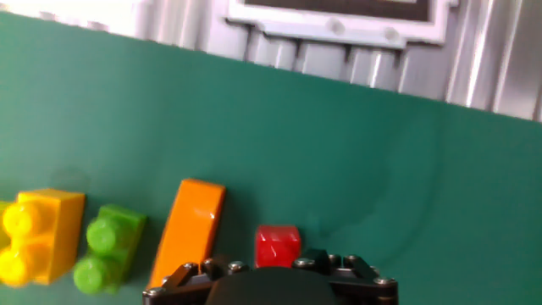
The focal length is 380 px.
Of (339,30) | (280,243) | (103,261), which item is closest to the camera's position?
(280,243)

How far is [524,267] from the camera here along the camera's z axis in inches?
12.34

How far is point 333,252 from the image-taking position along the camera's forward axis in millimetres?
312

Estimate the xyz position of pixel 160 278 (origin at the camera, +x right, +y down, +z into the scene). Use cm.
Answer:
(-8.1, 8.5, 27.1)

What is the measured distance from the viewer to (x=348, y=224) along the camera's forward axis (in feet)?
1.022

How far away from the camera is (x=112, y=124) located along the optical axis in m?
0.309

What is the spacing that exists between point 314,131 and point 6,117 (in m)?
0.249

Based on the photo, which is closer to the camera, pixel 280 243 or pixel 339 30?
pixel 280 243

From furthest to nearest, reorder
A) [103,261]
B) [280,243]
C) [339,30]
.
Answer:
[339,30]
[103,261]
[280,243]

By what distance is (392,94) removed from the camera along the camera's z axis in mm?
308

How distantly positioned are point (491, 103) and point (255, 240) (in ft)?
0.726

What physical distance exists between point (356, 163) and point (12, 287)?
0.985ft

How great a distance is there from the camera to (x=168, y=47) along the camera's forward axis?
307mm

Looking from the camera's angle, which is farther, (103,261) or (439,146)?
(439,146)

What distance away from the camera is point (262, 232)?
0.826 ft

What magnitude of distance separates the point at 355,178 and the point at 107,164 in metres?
0.200

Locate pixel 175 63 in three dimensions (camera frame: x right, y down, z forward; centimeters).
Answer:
(-7.9, -7.5, 30.7)

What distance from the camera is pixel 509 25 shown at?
0.309 metres

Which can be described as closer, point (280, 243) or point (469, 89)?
point (280, 243)

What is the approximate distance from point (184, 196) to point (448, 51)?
23.8 centimetres

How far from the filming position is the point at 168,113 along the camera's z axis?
0.309 metres

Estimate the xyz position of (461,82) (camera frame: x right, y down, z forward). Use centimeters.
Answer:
(15.1, -6.1, 31.1)
